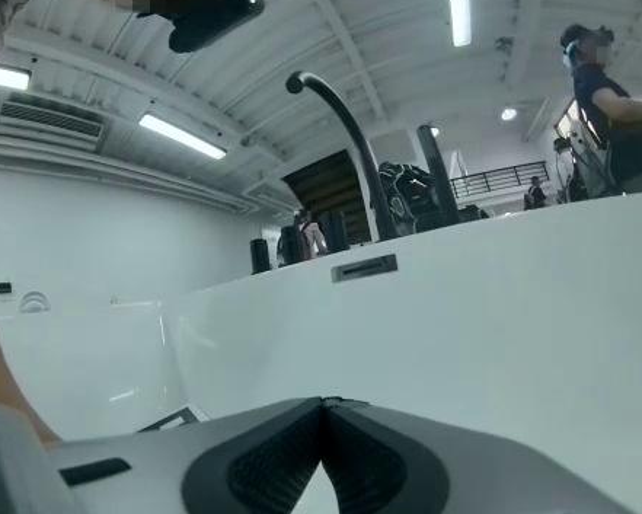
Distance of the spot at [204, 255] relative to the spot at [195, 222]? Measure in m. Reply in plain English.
0.33 meters or so.
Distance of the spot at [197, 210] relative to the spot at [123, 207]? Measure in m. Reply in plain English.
0.70 meters or so.
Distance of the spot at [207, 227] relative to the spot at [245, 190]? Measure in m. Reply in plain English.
0.55 meters or so.
